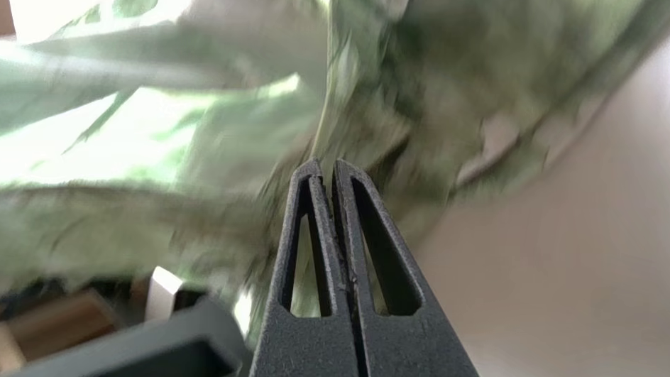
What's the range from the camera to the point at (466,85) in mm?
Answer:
Approximately 227 mm
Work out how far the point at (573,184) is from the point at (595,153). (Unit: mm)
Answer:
Approximately 17 mm
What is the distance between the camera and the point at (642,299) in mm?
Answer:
Approximately 207 mm
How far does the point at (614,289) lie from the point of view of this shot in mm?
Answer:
Approximately 212 mm
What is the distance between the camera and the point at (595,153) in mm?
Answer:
Approximately 199 mm
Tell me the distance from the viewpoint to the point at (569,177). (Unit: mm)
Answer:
Approximately 210 mm
